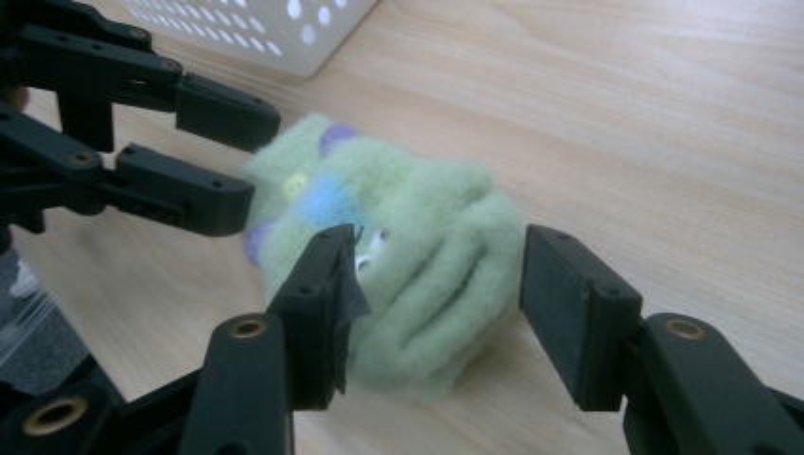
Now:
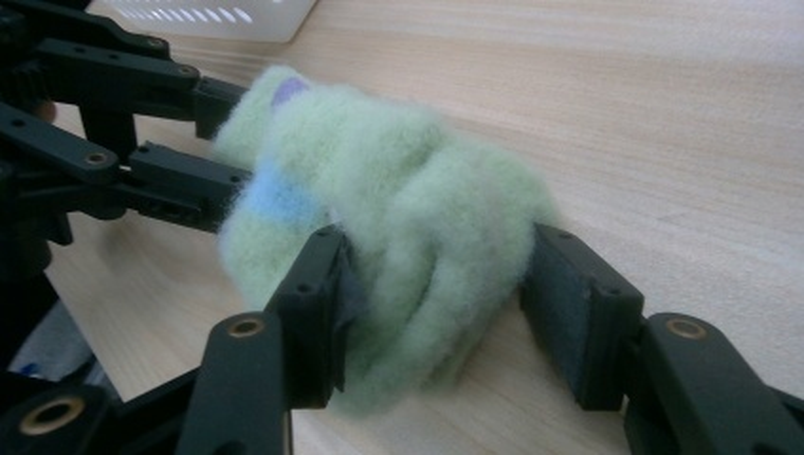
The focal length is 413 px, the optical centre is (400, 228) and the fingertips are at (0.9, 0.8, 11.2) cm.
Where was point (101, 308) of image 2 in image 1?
[93, 299]
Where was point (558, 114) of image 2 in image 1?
[546, 188]
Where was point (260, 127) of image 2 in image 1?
[299, 155]
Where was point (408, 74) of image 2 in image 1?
[423, 130]
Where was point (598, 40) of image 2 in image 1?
[578, 135]
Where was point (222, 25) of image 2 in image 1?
[248, 50]
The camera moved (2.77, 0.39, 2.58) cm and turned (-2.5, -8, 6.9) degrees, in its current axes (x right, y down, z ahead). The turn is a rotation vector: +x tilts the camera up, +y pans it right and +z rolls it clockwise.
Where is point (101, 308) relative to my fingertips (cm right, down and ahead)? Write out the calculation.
Match in image 1: (93, 299)
Lens distortion: small
With the camera's turn undone = (93, 299) rotated by (2.5, 8, -6.9) degrees = (185, 305)
Disparity in x = 185 - 101 = 84 px
Pixels from centre = 185 - 400 = -215 px
Depth = (focal length * move right - pixels from centre * move ahead) / disparity = (413 * 2.77 - (-215) * 2.58) / 84 = (1144.01 - (-554.7)) / 84 = 1698.71 / 84 = 20.2 cm
Right of the camera ~ -14.8 cm
Down from the camera ~ 3.9 cm
From the fingertips = (right, down, depth) - fingertips = (-14.8, 3.9, 20.2) - (0.9, 0.8, 11.2) = (-15.7, 3.1, 9.0) cm
If I closed now, would that point be between the fingertips? no
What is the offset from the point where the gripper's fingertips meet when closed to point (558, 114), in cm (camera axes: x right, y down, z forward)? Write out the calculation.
Match in image 1: (546, 188)
Lens distortion: small
With the camera's turn undone = (546, 188) rotated by (2.5, 8, -6.9) degrees = (608, 145)
Disparity in x = 608 - 558 = 50 px
Pixels from centre = 608 - 400 = 208 px
Depth = (focal length * move right - pixels from centre * move ahead) / disparity = (413 * 2.77 - 208 * 2.58) / 50 = (1144.01 - 536.64) / 50 = 607.37 / 50 = 12.1 cm
Right of the camera = (x - centre x) * depth / focal length = (558 - 400) * 12.1 / 413 = 4.6 cm
Down from the camera = (y - centre y) * depth / focal length = (114 - 228) * 12.1 / 413 = -3.3 cm
From the fingertips = (right, down, depth) - fingertips = (4.6, -3.3, 12.1) - (0.9, 0.8, 11.2) = (3.7, -4.1, 0.9) cm
If I closed now, would that point be between the fingertips? no
